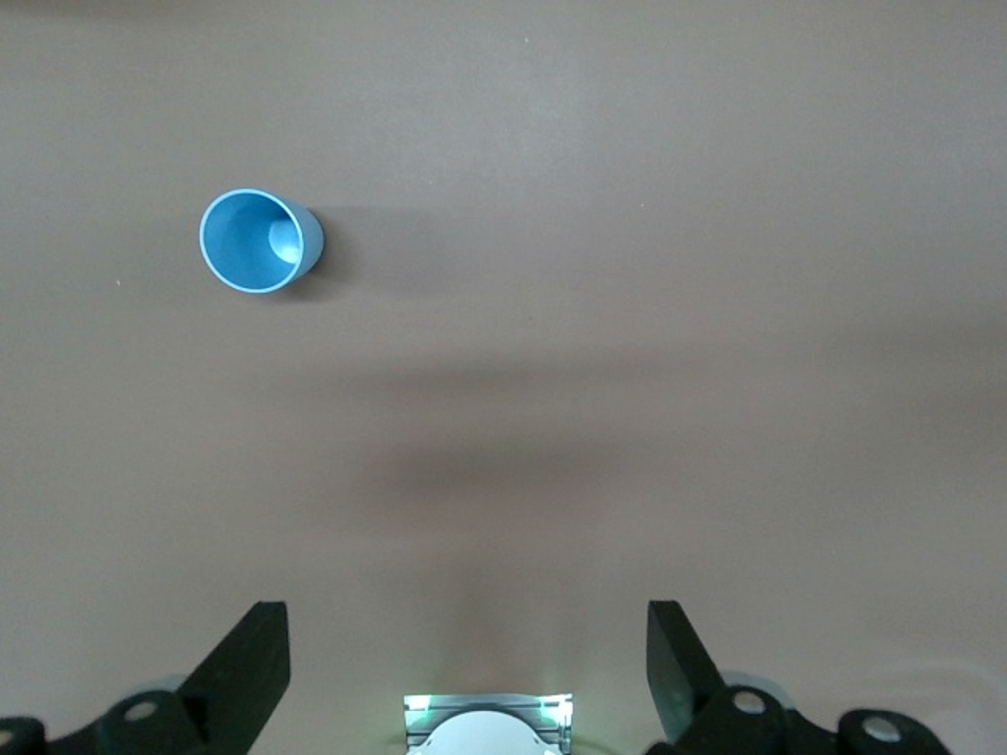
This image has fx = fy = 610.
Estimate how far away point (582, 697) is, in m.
0.717
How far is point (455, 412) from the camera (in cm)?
61.7
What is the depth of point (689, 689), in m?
0.114
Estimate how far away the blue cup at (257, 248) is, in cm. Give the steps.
True size ≈ 8.6 cm
Endpoints: (243, 290), (275, 196)
Size in the image = √((275 - 243)² + (290 - 196)²) = 99 px
Depth = focal length · true size / size in the image = 610 · 8.6 / 99 = 53.0 cm
